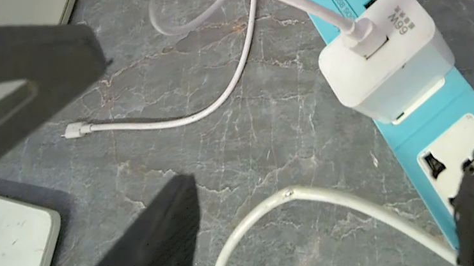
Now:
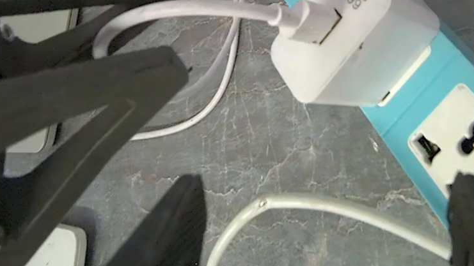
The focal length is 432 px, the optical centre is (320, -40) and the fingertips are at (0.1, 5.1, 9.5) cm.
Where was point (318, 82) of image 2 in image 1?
[362, 92]
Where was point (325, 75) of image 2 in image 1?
[368, 86]
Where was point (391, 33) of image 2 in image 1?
[422, 60]
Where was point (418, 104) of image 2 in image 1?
[429, 127]
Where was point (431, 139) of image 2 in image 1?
[438, 158]
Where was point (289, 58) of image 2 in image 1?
[338, 66]
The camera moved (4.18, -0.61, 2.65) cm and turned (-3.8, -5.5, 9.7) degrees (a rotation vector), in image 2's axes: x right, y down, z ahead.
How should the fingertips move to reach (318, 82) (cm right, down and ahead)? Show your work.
Match in image 1: (362, 92)
Lens distortion: small
Without the rotation = (362, 92) rotated by (3.8, 5.5, -9.7) degrees = (422, 51)
Parallax in x = 422 - 318 = 104 px
Pixels from centre = 422 - 320 = 102 px
Depth = (focal length × move right - pixels from centre × move ahead) / parallax = (432 × 4.18 - 102 × 2.65) / 104 = (1805.76 - 270.3) / 104 = 1535.46 / 104 = 14.8 cm
Right of the camera ≈ -0.1 cm
Down from the camera ≈ 3.9 cm
Offset = (right, down, depth) - fingertips = (-0.1, 3.9, 14.8) - (0.1, 5.1, 9.5) = (-0.2, -1.2, 5.3) cm
Between the fingers? no
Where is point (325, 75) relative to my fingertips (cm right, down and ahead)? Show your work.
Match in image 1: (368, 86)
Lens distortion: small
Without the rotation = (368, 86) rotated by (3.8, 5.5, -9.7) degrees = (428, 44)
Parallax in x = 428 - 325 = 103 px
Pixels from centre = 428 - 320 = 108 px
Depth = (focal length × move right - pixels from centre × move ahead) / parallax = (432 × 4.18 - 108 × 2.65) / 103 = (1805.76 - 286.2) / 103 = 1519.56 / 103 = 14.8 cm
Right of the camera ≈ 0.2 cm
Down from the camera ≈ 3.7 cm
Offset = (right, down, depth) - fingertips = (0.2, 3.7, 14.8) - (0.1, 5.1, 9.5) = (0.1, -1.4, 5.3) cm
Between the fingers? no
